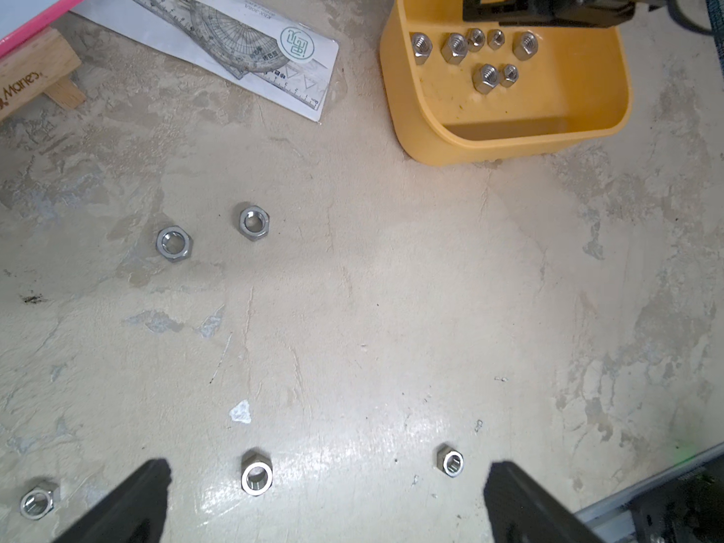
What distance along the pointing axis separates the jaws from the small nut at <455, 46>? 34.7cm
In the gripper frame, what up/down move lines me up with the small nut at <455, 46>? 14.2cm up
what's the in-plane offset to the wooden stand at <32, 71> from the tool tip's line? 17.9cm to the left, 10.7cm up
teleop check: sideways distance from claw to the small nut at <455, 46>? 12.4cm to the right
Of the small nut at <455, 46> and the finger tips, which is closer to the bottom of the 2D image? the finger tips
